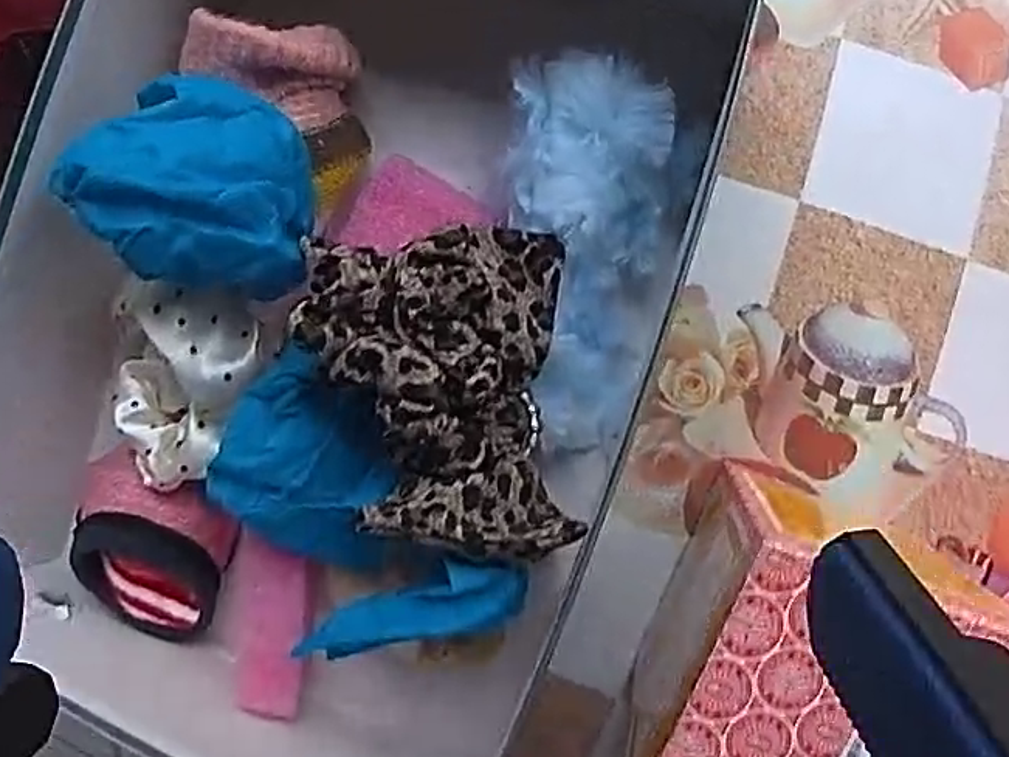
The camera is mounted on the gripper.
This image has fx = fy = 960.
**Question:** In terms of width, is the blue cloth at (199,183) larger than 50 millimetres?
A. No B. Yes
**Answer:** B

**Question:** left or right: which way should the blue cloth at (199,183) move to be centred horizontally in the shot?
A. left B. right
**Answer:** B

